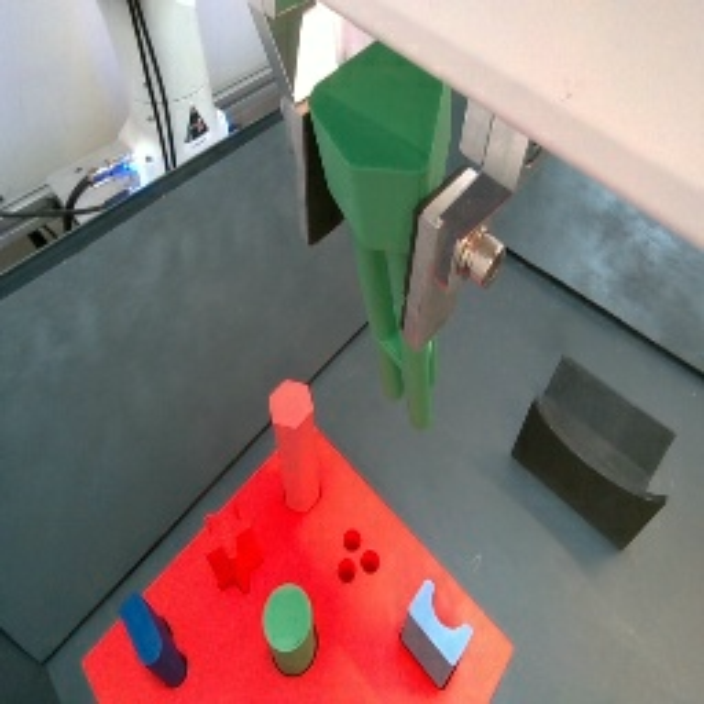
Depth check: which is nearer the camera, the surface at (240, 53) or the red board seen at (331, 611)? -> red board seen at (331, 611)
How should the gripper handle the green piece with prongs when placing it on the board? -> Hold it steady by its thick top, line the prongs up with the matching holes, and lower it gently.
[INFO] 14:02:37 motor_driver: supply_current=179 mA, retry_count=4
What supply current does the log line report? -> 179 mA
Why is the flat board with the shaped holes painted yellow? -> The board isn't yellow; it is red.
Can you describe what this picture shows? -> A robot gripper holds a green pronged piece above a red board fitted with colourful shaped pegs, with a dark curved block nearby and a white robot arm in the background.
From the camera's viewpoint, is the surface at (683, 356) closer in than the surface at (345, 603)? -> No
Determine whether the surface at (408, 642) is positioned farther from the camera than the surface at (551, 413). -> No
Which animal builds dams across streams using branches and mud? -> The beaver builds dams from branches and mud.
